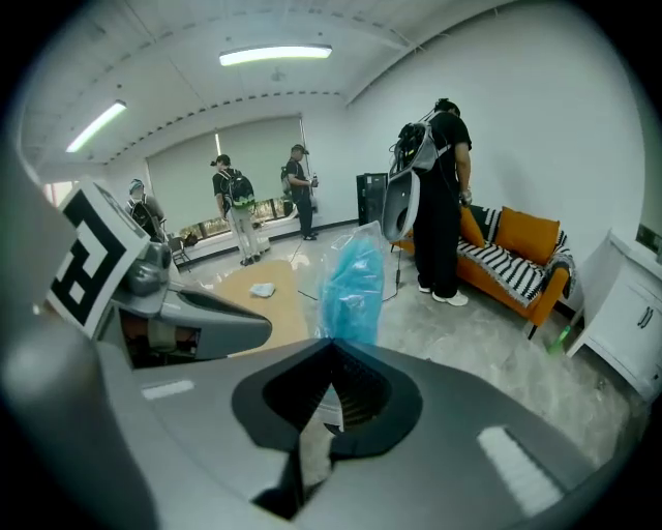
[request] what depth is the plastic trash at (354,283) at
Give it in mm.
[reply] 117 mm
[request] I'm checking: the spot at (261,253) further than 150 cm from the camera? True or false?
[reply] true
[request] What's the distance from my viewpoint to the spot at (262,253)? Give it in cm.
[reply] 254.7 cm
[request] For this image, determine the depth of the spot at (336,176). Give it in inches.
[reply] 117.9 in
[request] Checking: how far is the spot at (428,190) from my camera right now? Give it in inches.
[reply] 31.3 in
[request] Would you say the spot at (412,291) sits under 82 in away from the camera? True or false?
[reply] true
